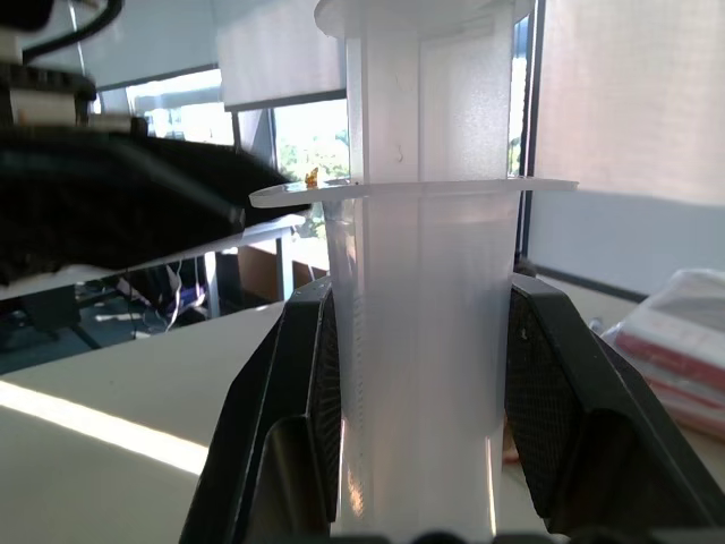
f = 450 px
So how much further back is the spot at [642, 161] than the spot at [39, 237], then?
66.7 cm
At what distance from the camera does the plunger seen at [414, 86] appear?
7.4 cm
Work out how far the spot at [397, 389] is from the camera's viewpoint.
8.5 cm
